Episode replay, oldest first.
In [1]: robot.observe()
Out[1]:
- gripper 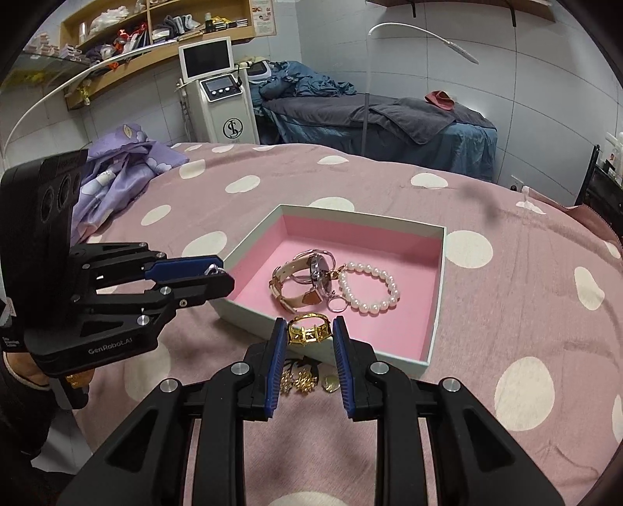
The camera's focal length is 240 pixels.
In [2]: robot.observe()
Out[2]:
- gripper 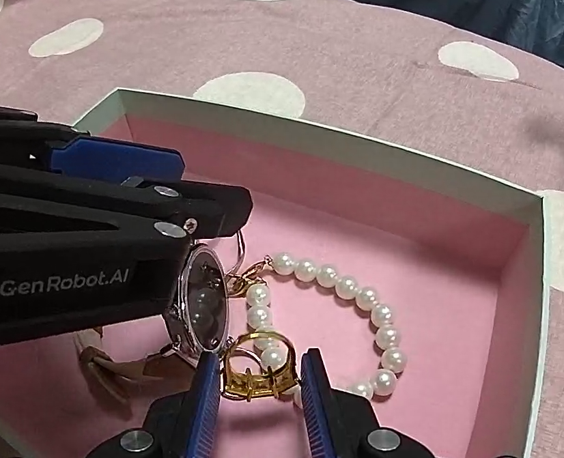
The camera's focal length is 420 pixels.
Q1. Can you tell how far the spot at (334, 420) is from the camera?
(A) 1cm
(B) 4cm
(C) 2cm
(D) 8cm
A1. D

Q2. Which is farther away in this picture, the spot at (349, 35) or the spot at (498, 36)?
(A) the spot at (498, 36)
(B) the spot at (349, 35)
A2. A

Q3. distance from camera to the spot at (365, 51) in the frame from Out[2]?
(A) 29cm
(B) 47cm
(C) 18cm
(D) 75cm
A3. A

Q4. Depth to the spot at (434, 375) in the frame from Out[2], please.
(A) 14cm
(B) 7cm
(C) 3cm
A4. A

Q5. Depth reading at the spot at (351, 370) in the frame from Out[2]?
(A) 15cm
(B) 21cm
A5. A

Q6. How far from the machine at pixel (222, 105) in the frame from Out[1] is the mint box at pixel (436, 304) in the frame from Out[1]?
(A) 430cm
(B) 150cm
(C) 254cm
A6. B

